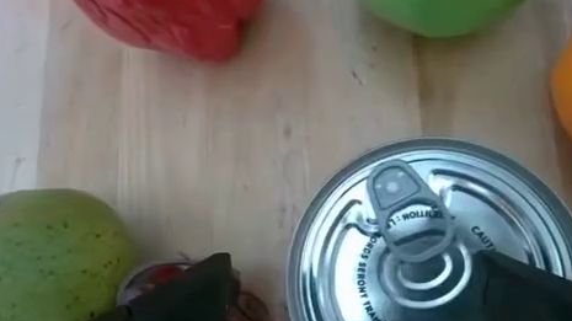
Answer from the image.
**If you counted objects on each side of the photo's vertical midline, which side's count, right or left, would include the red pepper at (x=171, y=11)?**
left

**Which side of the image, right or left, is nearer to the red pepper at (x=171, y=11)?**
left

**To hold on to the green apple at (x=442, y=3) for as long as possible while panning, which way should the camera go, left or right?**
right

**Suppose the photo is turned upside down. Does the green apple at (x=442, y=3) end up nearer the top than the can at (x=433, y=199)?**
no

